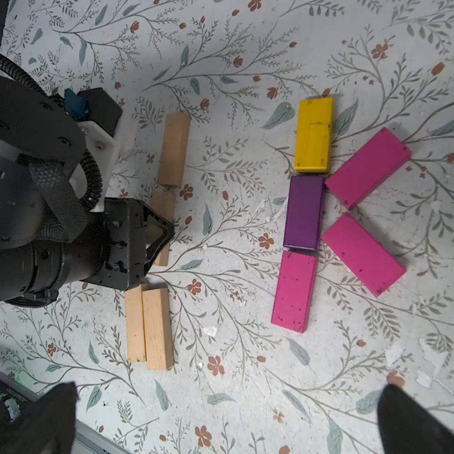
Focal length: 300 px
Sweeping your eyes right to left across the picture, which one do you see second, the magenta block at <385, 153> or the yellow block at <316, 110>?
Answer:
The yellow block.
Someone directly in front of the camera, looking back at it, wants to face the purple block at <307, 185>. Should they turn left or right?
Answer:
Left.
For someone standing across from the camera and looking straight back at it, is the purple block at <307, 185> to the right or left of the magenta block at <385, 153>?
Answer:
Right.
